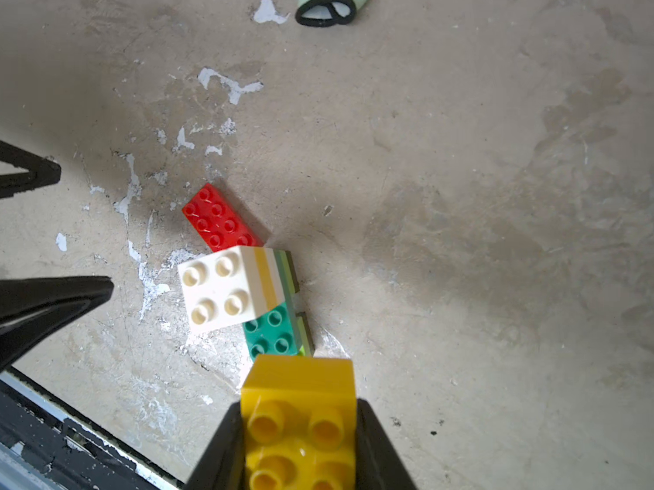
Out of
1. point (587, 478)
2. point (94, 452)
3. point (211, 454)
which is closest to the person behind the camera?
point (211, 454)

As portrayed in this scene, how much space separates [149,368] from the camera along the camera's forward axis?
0.806 ft

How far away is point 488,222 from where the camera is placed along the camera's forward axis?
235mm

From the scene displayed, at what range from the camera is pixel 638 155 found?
0.232 meters

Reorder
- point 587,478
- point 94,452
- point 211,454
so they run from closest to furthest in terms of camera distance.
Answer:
point 211,454 → point 587,478 → point 94,452

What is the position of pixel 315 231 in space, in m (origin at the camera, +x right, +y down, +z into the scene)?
(-0.011, -0.010, 0.242)

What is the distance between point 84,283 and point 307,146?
17.9 cm

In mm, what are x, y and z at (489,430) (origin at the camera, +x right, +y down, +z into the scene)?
(117, 127, 229)

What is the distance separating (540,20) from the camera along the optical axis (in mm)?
240

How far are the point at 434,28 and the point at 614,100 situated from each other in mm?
135

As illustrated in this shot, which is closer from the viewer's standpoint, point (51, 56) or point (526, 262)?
point (526, 262)

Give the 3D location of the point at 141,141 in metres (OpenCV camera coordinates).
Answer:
(-0.172, -0.089, 0.255)

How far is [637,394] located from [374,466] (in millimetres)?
257

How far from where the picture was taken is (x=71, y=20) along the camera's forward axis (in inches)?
10.41

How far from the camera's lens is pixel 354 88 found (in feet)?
0.805

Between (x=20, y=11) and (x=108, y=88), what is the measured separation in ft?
0.439

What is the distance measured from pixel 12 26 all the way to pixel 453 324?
0.492m

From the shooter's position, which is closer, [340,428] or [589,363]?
[340,428]

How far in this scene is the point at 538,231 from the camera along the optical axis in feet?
0.765

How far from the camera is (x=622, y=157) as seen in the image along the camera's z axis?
23.3cm

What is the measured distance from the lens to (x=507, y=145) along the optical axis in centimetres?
23.7

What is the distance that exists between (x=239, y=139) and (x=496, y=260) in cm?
22.2
